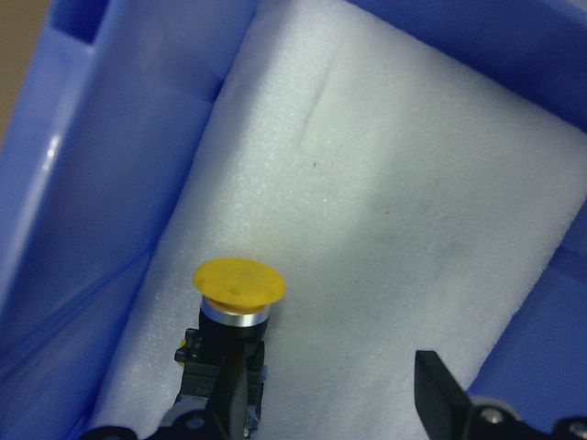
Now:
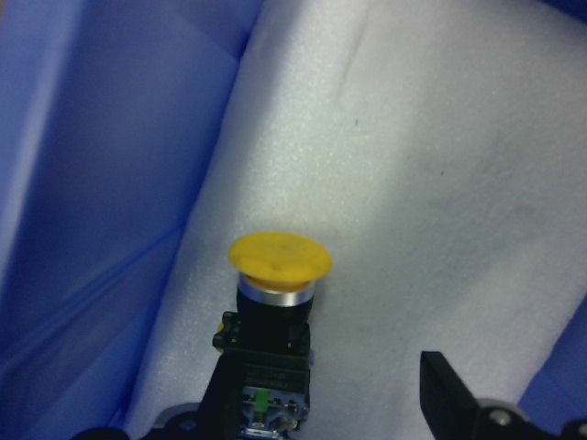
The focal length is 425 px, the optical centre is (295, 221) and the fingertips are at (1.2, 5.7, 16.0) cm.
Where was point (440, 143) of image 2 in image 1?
[386, 186]
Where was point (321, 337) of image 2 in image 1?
[274, 354]
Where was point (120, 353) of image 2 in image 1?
[90, 365]
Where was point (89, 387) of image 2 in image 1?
[63, 395]
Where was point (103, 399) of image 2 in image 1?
[70, 406]
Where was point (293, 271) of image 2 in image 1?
[251, 296]
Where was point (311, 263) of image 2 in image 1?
[267, 289]
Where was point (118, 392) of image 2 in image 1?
[84, 401]
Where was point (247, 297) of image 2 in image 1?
[208, 317]
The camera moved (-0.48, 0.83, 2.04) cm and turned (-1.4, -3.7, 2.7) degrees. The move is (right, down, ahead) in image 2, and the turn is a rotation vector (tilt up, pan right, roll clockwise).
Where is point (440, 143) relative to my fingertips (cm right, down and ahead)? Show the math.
Match in image 1: (386, 186)
Lens distortion: small
With the camera's turn undone = (386, 186) rotated by (1.4, 3.7, -2.7) degrees = (413, 170)
Disparity in x = 413 - 440 = -27 px
Pixels from centre = 413 - 295 = 118 px
Depth = (focal length × move right - pixels from centre × move ahead) / disparity = (425 × (-0.48) - 118 × 2.04) / (-27) = (-204 - 240.72) / (-27) = -444.72 / (-27) = 16.5 cm
Right of the camera = (x - centre x) × depth / focal length = (440 - 295) × 16.5 / 425 = 5.6 cm
Down from the camera = (y - centre y) × depth / focal length = (143 - 221) × 16.5 / 425 = -3.0 cm
From the fingertips = (right, down, depth) - fingertips = (5.6, -3.0, 16.5) - (1.2, 5.7, 16.0) = (4.4, -8.7, 0.5) cm
Would the fingertips close on that exact spot? no
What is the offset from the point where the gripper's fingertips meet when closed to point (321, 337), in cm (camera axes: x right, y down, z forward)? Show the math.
Match in image 1: (274, 354)
Lens distortion: small
With the camera's turn undone = (274, 354) rotated by (1.4, 3.7, -2.7) degrees = (308, 343)
Disparity in x = 308 - 321 = -13 px
Pixels from centre = 308 - 295 = 13 px
Depth = (focal length × move right - pixels from centre × move ahead) / disparity = (425 × (-0.48) - 13 × 2.04) / (-13) = (-204 - 26.52) / (-13) = -230.52 / (-13) = 17.7 cm
Right of the camera = (x - centre x) × depth / focal length = (321 - 295) × 17.7 / 425 = 1.1 cm
Down from the camera = (y - centre y) × depth / focal length = (337 - 221) × 17.7 / 425 = 4.8 cm
From the fingertips = (right, down, depth) - fingertips = (1.1, 4.8, 17.7) - (1.2, 5.7, 16.0) = (-0.1, -0.9, 1.7) cm
Would the fingertips close on that exact spot? no
